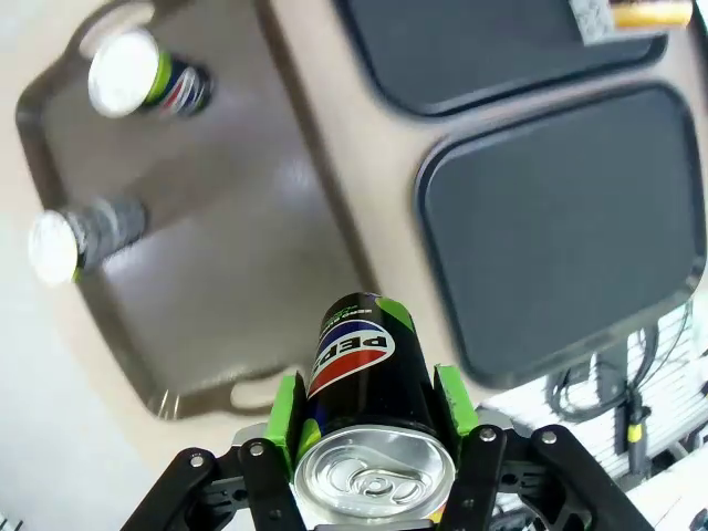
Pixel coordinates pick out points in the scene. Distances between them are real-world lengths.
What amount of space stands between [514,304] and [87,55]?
1.600ft

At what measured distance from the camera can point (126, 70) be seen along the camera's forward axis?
0.194m

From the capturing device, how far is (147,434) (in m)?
0.431

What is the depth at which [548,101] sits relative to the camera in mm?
312

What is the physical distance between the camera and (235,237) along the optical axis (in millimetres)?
349

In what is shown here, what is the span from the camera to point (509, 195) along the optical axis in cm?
34.0

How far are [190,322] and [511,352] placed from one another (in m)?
0.330

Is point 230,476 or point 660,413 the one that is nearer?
point 230,476

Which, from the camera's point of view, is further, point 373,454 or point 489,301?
point 489,301

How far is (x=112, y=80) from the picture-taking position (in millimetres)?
195

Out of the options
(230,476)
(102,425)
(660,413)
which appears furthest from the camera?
(660,413)

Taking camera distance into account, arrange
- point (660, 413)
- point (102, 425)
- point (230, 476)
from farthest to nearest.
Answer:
point (660, 413), point (102, 425), point (230, 476)

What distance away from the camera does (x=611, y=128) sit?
318mm

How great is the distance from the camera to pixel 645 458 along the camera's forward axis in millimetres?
622

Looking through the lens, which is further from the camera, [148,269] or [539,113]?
[148,269]

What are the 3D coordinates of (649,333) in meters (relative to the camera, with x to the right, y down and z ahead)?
(0.520, 0.110, 0.565)

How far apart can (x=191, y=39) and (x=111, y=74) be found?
12.7 cm

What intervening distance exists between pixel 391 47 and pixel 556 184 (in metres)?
0.194

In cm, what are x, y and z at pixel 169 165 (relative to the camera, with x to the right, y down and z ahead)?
(-16.6, -9.5, 32.7)

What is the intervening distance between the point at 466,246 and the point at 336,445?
26.9cm

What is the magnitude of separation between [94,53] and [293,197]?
0.250 meters

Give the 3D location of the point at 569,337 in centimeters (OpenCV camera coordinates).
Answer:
(23.3, 7.3, 38.9)

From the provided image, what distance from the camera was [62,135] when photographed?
313 millimetres
